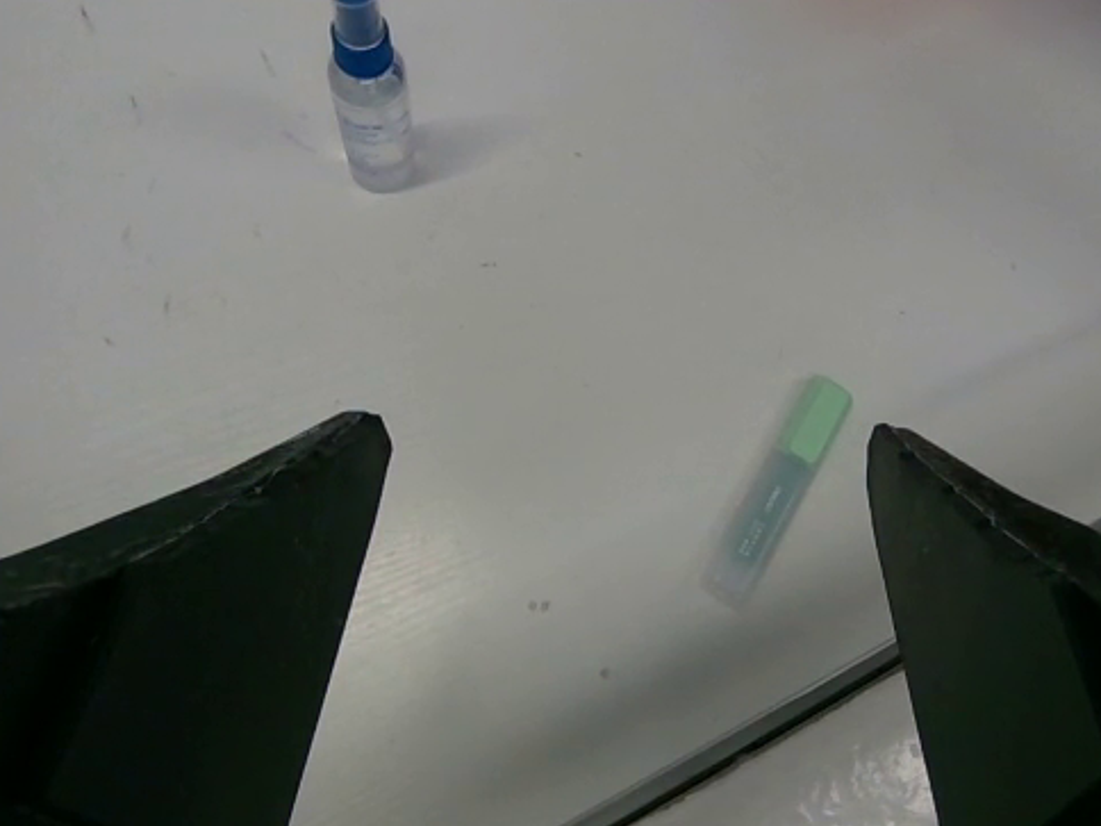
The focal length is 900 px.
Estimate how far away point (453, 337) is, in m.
0.416
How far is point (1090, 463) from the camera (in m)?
0.461
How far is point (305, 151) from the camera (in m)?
0.431
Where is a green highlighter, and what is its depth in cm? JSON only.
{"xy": [772, 501], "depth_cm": 42.1}
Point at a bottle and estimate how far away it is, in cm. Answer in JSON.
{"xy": [367, 69], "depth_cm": 34.6}
